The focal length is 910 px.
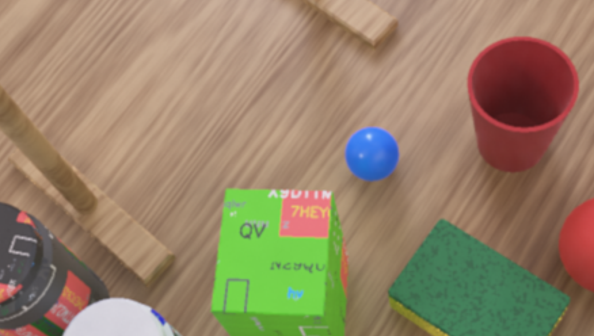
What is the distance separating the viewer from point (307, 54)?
736 millimetres

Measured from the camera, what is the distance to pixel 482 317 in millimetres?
596

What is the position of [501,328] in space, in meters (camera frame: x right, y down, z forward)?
(0.133, 0.105, 0.592)

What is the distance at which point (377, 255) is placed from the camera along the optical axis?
658 mm

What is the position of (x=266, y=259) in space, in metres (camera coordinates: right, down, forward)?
(-0.018, 0.053, 0.532)

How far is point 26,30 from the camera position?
782mm

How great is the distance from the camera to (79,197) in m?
0.662

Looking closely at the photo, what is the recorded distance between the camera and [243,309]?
0.522 m

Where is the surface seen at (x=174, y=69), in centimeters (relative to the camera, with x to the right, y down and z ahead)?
(-10.0, -8.0, 74.6)

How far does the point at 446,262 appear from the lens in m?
0.615

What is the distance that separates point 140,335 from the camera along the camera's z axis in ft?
1.818

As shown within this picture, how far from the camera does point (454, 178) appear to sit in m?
0.675
